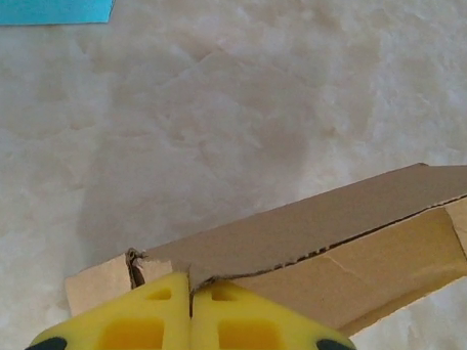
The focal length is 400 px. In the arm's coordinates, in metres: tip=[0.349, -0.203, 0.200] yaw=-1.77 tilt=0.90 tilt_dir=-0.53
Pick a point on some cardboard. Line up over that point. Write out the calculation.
Cardboard: at (352, 253)
Going straight down, the gripper lands at: (76, 304)
Offset right in the image ≈ 0.077 m
Offset up in the image ≈ 0.018 m
Image right, in the arm's axes = (cos(yaw), sin(yaw)) = (cos(-1.77), sin(-1.77)) = (-0.198, -0.980)
Image up, in the arm's axes = (-sin(yaw), cos(yaw)) = (0.980, -0.198)
Move = offset right * image right + offset up * image up = 0.077 * (-0.198, -0.980) + 0.018 * (0.980, -0.198) = (0.002, -0.079) m
New position = tip + move = (0.349, -0.203) + (0.002, -0.079) = (0.351, -0.282) m
Length of the move = sqrt(0.002^2 + (-0.079)^2) = 0.079 m
Lined up before moving (within 0.02 m)? 0.079 >= 0.02, so no
